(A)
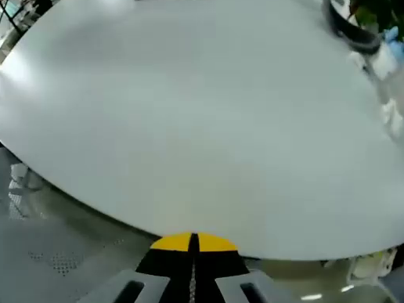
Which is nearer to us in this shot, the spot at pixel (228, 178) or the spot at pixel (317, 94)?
spot at pixel (228, 178)
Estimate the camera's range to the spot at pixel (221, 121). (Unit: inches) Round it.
6
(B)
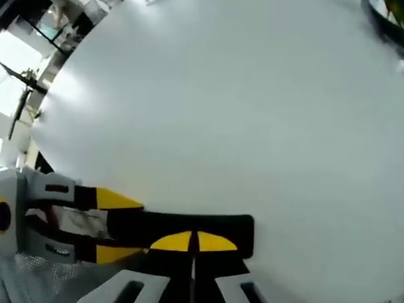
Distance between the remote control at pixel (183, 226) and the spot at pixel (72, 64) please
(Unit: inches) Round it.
27
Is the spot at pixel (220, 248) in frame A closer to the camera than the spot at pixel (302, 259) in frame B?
Yes.
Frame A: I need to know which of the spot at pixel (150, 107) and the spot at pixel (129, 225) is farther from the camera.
spot at pixel (150, 107)
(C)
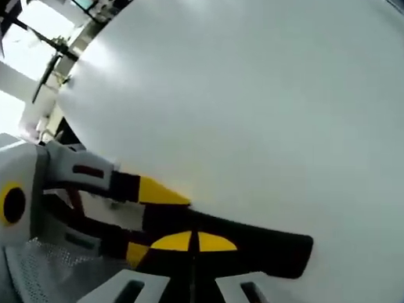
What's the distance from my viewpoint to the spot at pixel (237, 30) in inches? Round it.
7
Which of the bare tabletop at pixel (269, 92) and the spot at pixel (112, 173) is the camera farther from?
bare tabletop at pixel (269, 92)
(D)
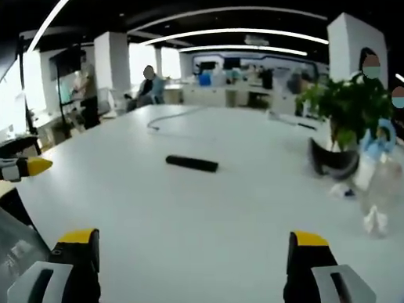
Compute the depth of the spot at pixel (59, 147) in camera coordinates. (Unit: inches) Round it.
24
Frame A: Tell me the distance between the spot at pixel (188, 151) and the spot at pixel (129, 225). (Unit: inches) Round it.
3
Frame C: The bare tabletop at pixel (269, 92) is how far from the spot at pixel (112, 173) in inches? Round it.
6
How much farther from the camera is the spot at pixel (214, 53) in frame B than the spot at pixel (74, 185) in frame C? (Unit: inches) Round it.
4
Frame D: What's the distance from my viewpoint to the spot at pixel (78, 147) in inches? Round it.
23
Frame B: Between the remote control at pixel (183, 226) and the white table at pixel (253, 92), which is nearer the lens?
remote control
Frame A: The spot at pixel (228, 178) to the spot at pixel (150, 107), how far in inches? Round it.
4
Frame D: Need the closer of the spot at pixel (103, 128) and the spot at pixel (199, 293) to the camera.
spot at pixel (199, 293)
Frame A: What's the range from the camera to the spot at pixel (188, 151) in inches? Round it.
5
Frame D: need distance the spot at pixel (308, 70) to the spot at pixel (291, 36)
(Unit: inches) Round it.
51
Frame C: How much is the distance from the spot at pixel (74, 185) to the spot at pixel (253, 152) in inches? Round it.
6
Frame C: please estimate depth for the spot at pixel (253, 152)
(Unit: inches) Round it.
5
